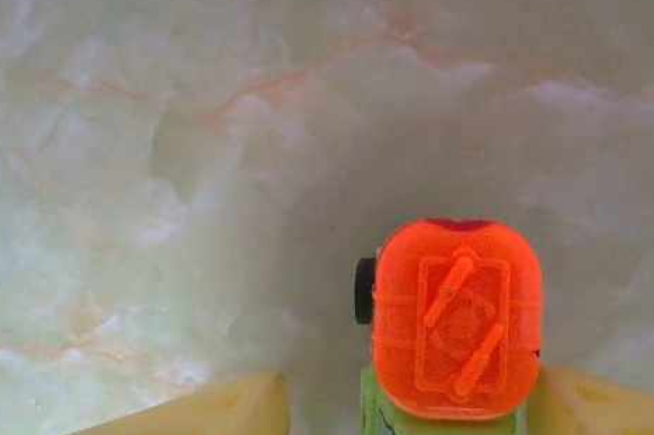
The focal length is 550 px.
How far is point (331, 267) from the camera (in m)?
0.114
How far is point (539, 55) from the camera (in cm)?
11.5
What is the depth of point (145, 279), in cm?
11.7
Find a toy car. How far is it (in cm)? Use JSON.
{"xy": [448, 293], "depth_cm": 7.7}
